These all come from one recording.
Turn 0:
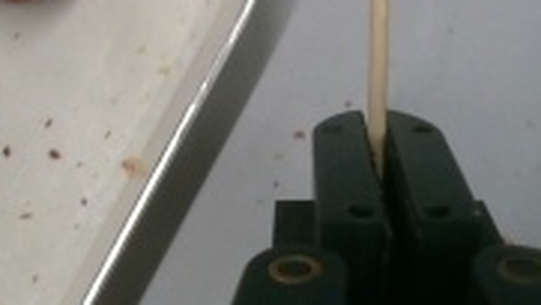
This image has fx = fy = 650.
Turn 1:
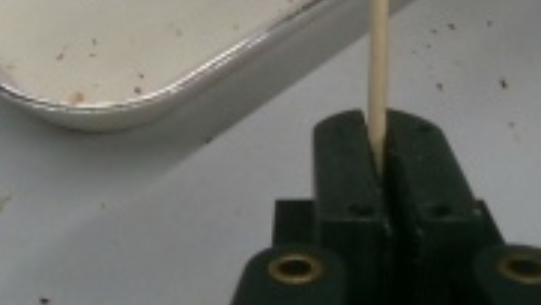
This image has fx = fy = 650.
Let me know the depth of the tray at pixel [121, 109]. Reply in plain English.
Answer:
Depth: 12.6 cm.
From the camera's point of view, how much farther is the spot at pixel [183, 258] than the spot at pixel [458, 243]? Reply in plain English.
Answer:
The spot at pixel [183, 258] is farther by 6.0 cm.
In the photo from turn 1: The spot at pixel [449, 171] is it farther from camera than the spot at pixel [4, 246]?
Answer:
no
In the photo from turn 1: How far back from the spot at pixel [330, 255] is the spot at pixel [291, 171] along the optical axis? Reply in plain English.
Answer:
Around 7.3 cm, I think.
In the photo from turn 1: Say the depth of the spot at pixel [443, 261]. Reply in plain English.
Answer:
7.3 cm, roughly.
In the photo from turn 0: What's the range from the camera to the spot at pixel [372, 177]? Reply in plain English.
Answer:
I'd estimate 8.5 cm.
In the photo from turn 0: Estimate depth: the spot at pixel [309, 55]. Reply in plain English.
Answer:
Somewhere near 13.6 cm.
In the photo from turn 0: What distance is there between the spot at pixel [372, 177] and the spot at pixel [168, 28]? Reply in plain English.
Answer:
It comes to 6.7 cm.
